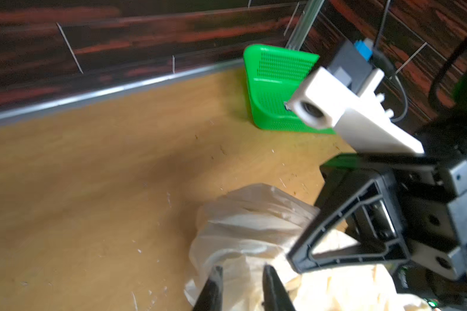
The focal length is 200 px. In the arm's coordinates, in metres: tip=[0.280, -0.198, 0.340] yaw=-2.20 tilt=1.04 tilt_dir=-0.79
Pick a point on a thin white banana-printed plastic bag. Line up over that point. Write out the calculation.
Thin white banana-printed plastic bag: pixel (251, 225)
Spot straight below the gripper: (192, 287)
Error right in the image ≈ 0.024 m
Error up in the image ≈ 0.038 m
Image right, in the arm's axes = (cos(yaw), sin(yaw)) = (cos(-2.20), sin(-2.20)) = (-0.589, -0.808)
Image up, in the arm's axes = (-sin(yaw), cos(yaw)) = (0.808, -0.589)
Move = error right × image right + error up × image up = 0.024 × (-0.589, -0.808) + 0.038 × (0.808, -0.589) = (0.017, -0.042) m
Target = tip + move = (0.280, -0.198) + (0.017, -0.042) = (0.297, -0.240) m
Length of the move = √(0.017² + (-0.042)²) = 0.045 m
Lined up before moving (within 0.02 m)? 0.045 ≥ 0.02, so no
